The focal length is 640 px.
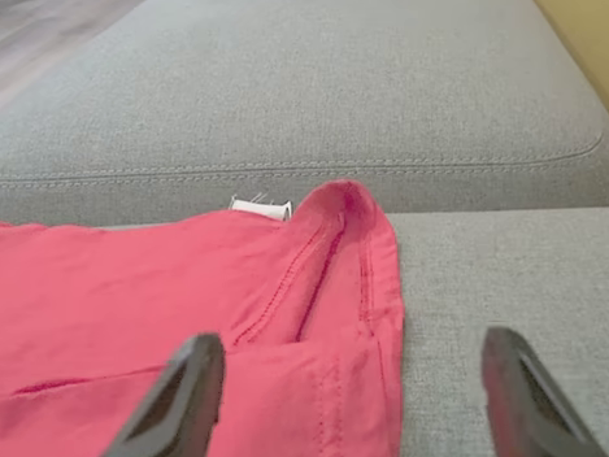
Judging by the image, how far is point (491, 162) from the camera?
0.44 m

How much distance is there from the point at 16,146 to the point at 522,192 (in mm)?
383

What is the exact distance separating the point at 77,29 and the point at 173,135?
2.12 m

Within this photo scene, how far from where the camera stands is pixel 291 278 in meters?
0.25

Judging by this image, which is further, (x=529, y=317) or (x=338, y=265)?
(x=338, y=265)

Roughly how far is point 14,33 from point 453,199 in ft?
7.88

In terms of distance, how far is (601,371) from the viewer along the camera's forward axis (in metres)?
0.20

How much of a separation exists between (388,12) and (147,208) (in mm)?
361

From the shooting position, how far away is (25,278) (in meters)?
0.28

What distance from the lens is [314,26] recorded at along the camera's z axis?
644 millimetres

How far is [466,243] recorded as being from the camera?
28.3cm

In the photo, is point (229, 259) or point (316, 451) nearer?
point (316, 451)

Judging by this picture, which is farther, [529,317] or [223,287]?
[223,287]

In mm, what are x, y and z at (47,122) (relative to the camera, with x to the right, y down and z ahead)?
(-203, -83, 531)

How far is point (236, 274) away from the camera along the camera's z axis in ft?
0.86

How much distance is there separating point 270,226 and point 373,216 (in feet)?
0.17

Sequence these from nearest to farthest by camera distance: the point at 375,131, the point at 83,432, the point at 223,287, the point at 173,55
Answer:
the point at 83,432 < the point at 223,287 < the point at 375,131 < the point at 173,55

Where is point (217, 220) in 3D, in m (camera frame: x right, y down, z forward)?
(-0.041, -0.004, 0.307)

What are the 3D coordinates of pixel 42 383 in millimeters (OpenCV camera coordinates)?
(-84, 50, 205)

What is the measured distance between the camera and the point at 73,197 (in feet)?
1.59

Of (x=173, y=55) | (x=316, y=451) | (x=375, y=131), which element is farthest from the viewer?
(x=173, y=55)

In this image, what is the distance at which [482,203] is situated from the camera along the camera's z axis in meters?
0.44

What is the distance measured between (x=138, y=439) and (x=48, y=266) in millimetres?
219
